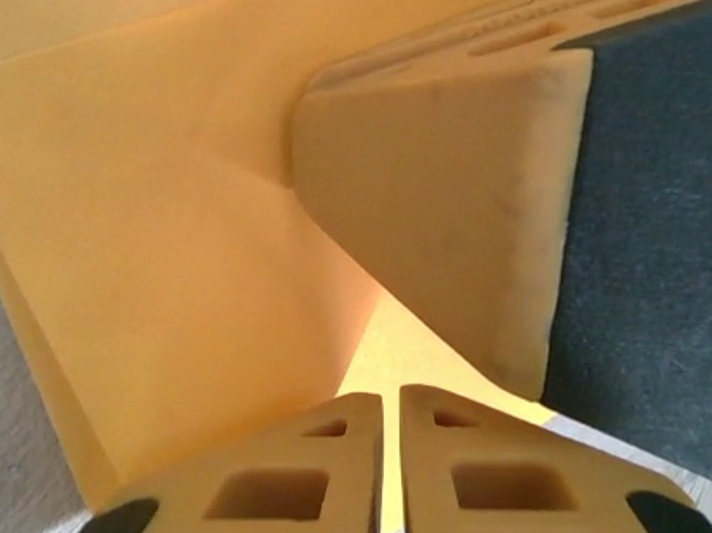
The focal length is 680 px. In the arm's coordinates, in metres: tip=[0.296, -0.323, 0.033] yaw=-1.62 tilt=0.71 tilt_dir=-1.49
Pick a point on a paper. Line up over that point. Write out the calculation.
Paper: pixel (181, 18)
Going straight down, the gripper lands at: (319, 361)
Offset right in the image ≈ -0.017 m
Offset up in the image ≈ 0.054 m
Image right, in the arm's axes = (cos(yaw), sin(yaw)) = (cos(-1.62), sin(-1.62)) = (-0.049, -0.999)
Image up, in the arm's axes = (-sin(yaw), cos(yaw)) = (0.999, -0.049)
Move = offset right · image right + offset up · image up = -0.017 · (-0.049, -0.999) + 0.054 · (0.999, -0.049) = (0.055, 0.014) m
Target = tip + move = (0.296, -0.323) + (0.055, 0.014) = (0.351, -0.309) m
Distance to move = √(0.055² + 0.014²) = 0.057 m
Lined up already (within 0.02 m)? 0.057 ≥ 0.02, so no
